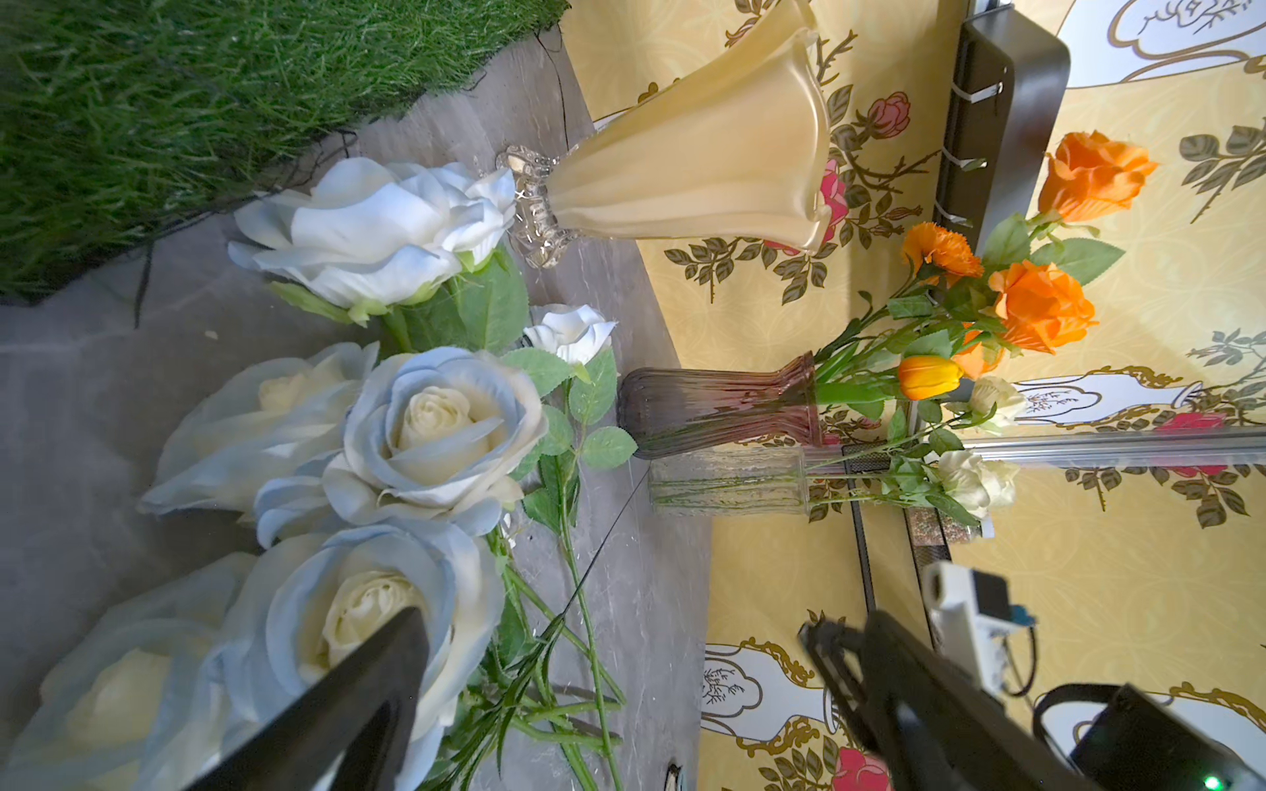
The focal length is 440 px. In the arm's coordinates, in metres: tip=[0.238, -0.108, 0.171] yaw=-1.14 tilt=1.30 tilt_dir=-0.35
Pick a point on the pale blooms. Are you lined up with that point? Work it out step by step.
Pale blooms: at (382, 603)
Going straight down, the gripper lands at: (283, 601)
Gap right in the picture ≈ 0.016 m
Gap up in the picture ≈ -0.002 m
Picture right, in the arm's axes = (cos(yaw), sin(yaw)) = (cos(-1.14), sin(-1.14)) = (0.418, -0.909)
Picture up, in the arm's axes = (-sin(yaw), cos(yaw)) = (0.909, 0.418)
Move = gap right × picture right + gap up × picture up = 0.016 × (0.418, -0.909) + (-0.002) × (0.909, 0.418) = (0.005, -0.015) m
New position = tip + move = (0.238, -0.108) + (0.005, -0.015) = (0.243, -0.123) m
Distance to move = √(0.005² + (-0.015)²) = 0.016 m
Lined up (within 0.02 m)? 0.016 < 0.02, so yes
